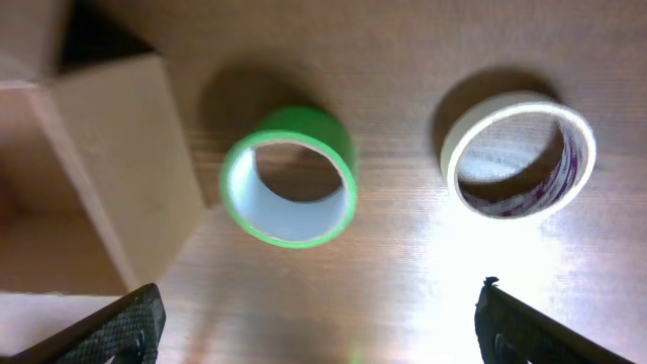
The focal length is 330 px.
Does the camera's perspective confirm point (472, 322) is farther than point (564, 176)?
Yes

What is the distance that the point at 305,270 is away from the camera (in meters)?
0.32

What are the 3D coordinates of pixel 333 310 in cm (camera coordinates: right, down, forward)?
(1.3, 13.4, 34.0)

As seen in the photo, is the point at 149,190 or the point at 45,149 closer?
the point at 149,190

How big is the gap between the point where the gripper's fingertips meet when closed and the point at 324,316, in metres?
0.27

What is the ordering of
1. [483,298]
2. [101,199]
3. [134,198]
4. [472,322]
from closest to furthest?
[483,298] < [101,199] < [134,198] < [472,322]

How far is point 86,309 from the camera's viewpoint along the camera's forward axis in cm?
38.9

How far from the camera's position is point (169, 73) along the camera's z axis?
0.24 m

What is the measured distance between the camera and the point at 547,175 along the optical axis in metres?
0.24

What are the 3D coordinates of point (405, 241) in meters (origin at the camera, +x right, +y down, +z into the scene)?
(0.074, 0.052, 0.285)

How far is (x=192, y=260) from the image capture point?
327mm

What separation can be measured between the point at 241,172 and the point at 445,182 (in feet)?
0.49

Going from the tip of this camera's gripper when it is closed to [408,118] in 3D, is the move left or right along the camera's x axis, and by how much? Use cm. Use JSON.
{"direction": "right", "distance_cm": 6.3}

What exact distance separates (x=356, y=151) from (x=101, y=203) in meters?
0.17

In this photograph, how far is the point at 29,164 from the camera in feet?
0.94

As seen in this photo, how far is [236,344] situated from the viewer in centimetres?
38.9

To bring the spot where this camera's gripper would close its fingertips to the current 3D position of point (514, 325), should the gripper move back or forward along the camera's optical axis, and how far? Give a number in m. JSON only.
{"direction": "back", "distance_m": 0.018}

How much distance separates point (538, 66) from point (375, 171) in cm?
12.6

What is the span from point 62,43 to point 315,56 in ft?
0.60

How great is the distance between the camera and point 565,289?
0.29 m

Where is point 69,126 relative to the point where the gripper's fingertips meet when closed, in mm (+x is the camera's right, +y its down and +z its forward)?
(-119, -61, 60)

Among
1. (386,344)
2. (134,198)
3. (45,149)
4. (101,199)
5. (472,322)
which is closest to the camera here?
(101,199)

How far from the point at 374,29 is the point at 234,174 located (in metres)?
0.13

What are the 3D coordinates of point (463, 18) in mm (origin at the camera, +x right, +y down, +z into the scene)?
(87, -99, 198)

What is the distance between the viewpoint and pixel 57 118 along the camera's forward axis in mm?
149

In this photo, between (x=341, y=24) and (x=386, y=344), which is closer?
(x=341, y=24)

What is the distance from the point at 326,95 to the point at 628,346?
379mm
